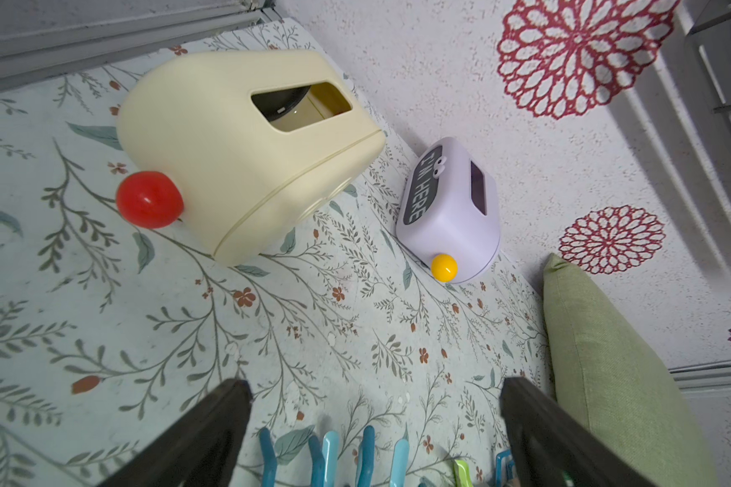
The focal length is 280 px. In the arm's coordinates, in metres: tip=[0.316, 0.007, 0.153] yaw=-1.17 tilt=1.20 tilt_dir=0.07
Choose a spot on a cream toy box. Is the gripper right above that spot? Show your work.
Cream toy box: at (244, 150)
Where the gripper would land: (242, 416)
Error right in the picture ≈ -0.060 m
Error up in the picture ≈ 0.111 m
Picture right, in the arm's axes = (cos(yaw), sin(yaw)) = (cos(-1.17), sin(-1.17)) = (0.390, -0.921)
Picture up, in the arm's axes = (-sin(yaw), cos(yaw)) = (0.921, 0.390)
Move = error right × picture right + error up × picture up = -0.060 × (0.390, -0.921) + 0.111 × (0.921, 0.390) = (0.079, 0.099) m
Target = tip + move = (0.316, 0.007) + (0.079, 0.099) = (0.395, 0.106) m
Length of the move = √(0.079² + 0.099²) = 0.127 m
Lined up (within 0.02 m)? 0.127 ≥ 0.02, so no
